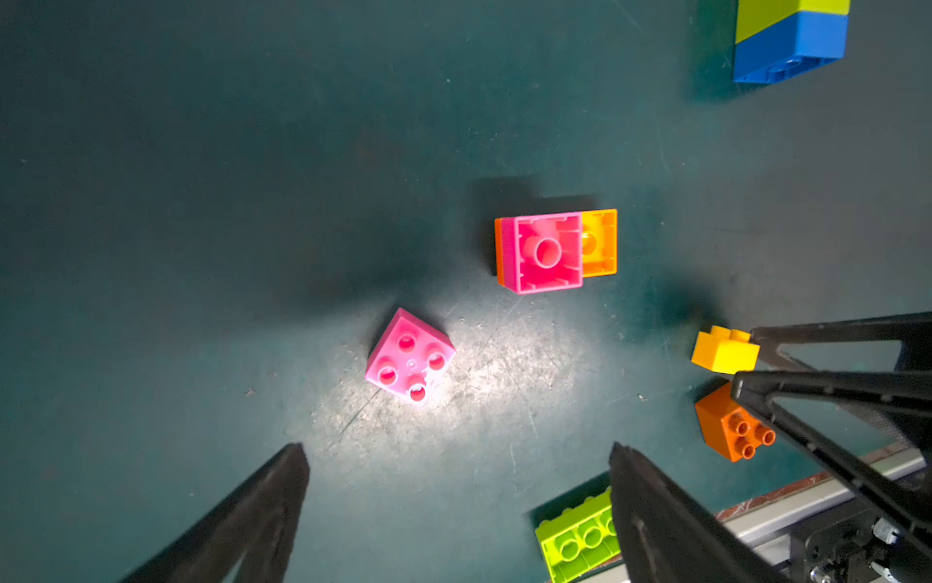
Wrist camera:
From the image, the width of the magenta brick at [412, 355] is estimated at 0.032 m.
